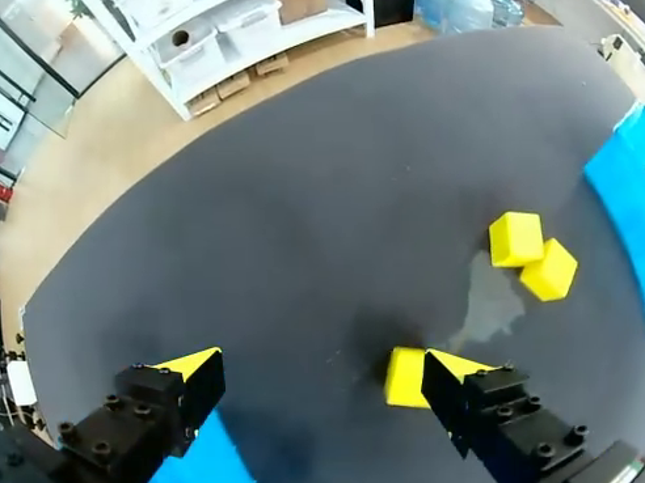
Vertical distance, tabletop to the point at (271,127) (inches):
0.0
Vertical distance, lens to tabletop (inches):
7.4
